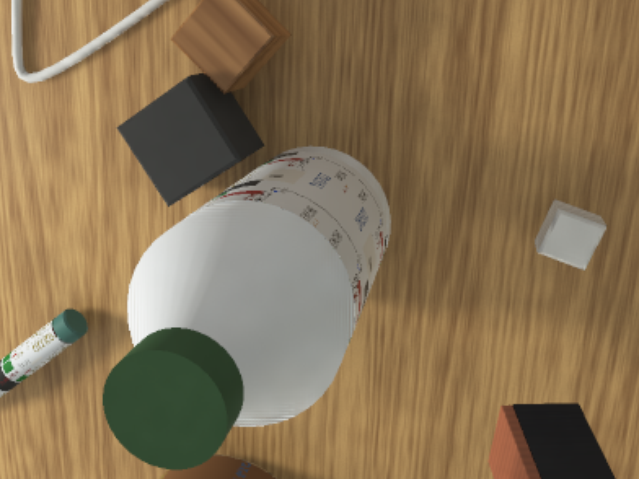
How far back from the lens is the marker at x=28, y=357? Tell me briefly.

0.360 m.

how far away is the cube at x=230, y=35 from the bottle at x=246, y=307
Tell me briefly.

Estimated: 0.135 m.

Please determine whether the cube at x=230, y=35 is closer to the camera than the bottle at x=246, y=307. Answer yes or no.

No

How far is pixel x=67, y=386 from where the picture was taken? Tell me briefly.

The camera is 0.378 m from pixel x=67, y=386.

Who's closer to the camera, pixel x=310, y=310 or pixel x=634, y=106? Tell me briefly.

The nearer one is pixel x=310, y=310.

